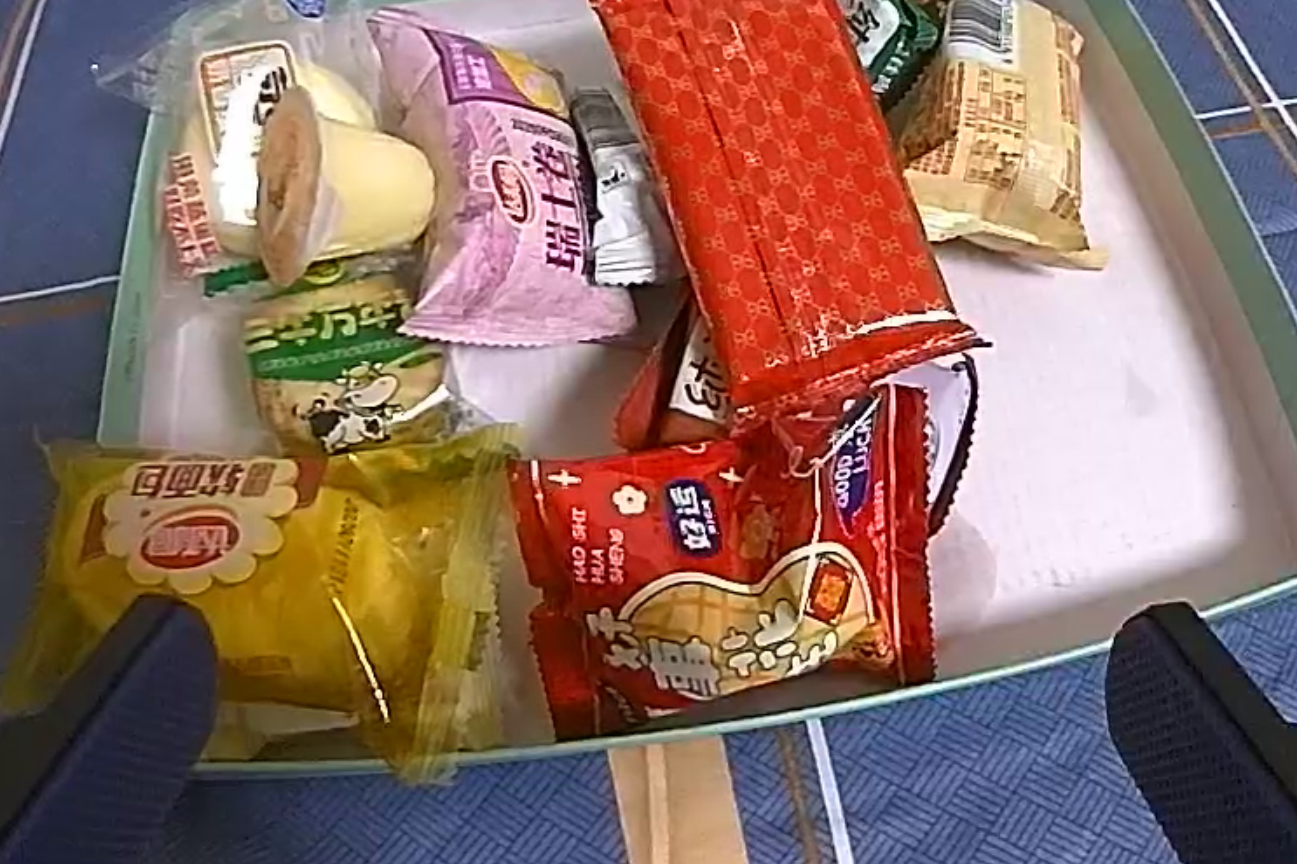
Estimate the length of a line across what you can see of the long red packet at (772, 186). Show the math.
Actual size ≈ 5.5 cm
Endpoints: (671, 219), (893, 149)
Apparent size = √((893 − 671)² + (219 − 149)²) = 233 px
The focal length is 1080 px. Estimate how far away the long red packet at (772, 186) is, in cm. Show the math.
Depth = focal length × actual size ÷ apparent size = 1080 × 5.5 ÷ 233 = 25.5 cm
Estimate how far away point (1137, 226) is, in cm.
28.9
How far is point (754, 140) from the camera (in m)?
0.247
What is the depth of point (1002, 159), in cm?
25.4
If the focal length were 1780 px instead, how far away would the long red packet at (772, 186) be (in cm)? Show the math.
Depth = focal length × actual size ÷ apparent size = 1780 × 5.5 ÷ 233 = 42.0 cm
